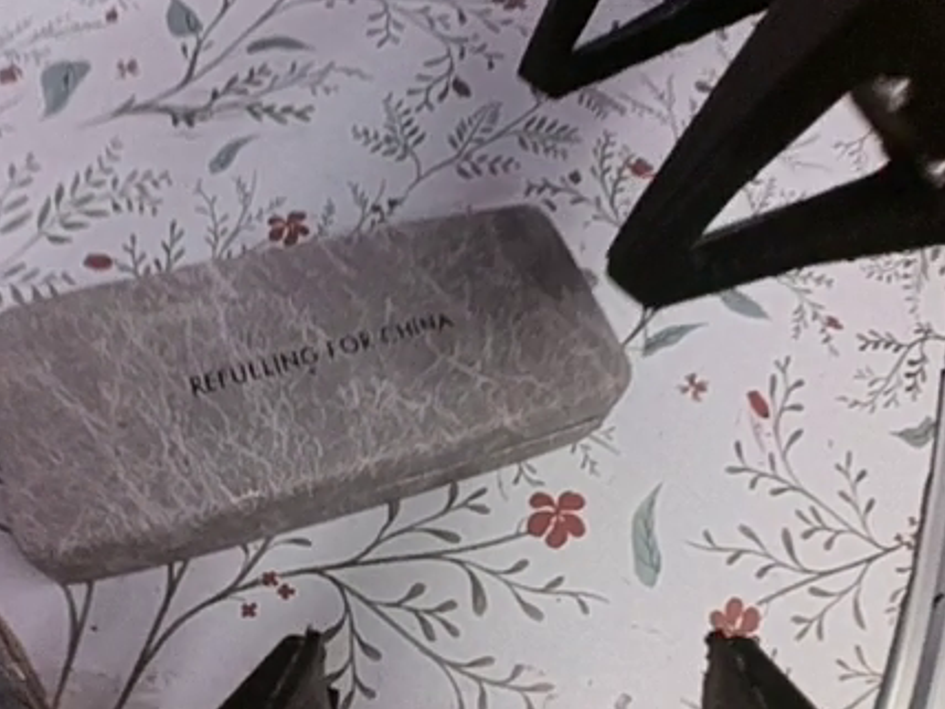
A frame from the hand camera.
Could you estimate how far the oblong blue-grey case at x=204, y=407 is from the camera in mm?
158 millimetres
What side-to-side motion aligns the claw with the oblong blue-grey case in mm?
Left: 70 millimetres
